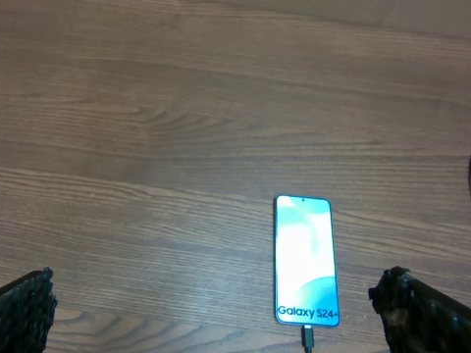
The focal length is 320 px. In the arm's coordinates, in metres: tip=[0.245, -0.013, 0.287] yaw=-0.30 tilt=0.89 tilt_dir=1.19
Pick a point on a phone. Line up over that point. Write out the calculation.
Phone: pixel (306, 285)
Spot straight below the gripper: (177, 314)
Gap right in the picture ≈ 0.153 m
Gap up in the picture ≈ 0.033 m
Picture right, in the arm's axes = (cos(yaw), sin(yaw)) = (cos(-0.30), sin(-0.30)) = (0.955, -0.296)
Picture up, in the arm's axes = (-sin(yaw), cos(yaw)) = (0.296, 0.955)
Move = gap right × picture right + gap up × picture up = 0.153 × (0.955, -0.296) + 0.033 × (0.296, 0.955) = (0.156, -0.014) m
Target = tip + move = (0.245, -0.013) + (0.156, -0.014) = (0.401, -0.027) m
Distance to move = √(0.156² + (-0.014)²) = 0.157 m
Lined up before moving (within 0.02 m)? 0.157 ≥ 0.02, so no
